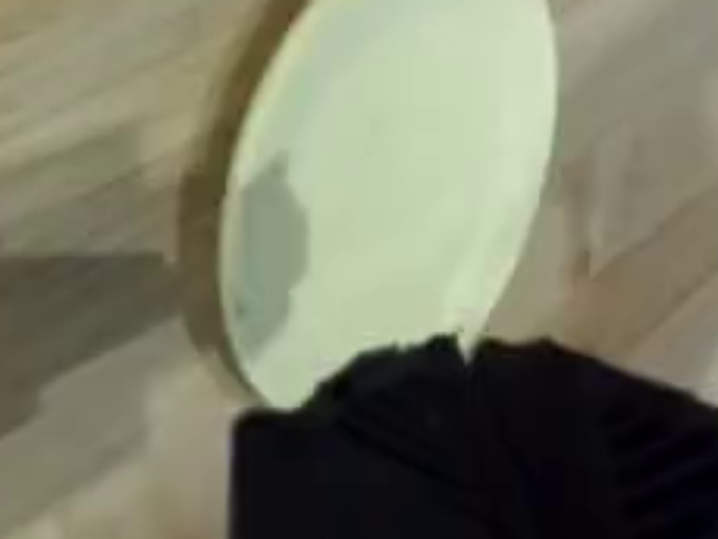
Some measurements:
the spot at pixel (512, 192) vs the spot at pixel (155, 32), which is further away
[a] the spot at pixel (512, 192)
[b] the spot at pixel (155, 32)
[a]

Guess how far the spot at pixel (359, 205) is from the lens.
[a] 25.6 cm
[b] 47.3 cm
[a]

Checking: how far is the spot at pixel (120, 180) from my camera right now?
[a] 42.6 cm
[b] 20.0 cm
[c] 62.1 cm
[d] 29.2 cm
[b]

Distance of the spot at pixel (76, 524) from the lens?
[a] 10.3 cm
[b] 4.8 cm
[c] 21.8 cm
[c]

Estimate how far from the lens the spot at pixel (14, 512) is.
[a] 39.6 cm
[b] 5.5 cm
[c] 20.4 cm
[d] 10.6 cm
[c]

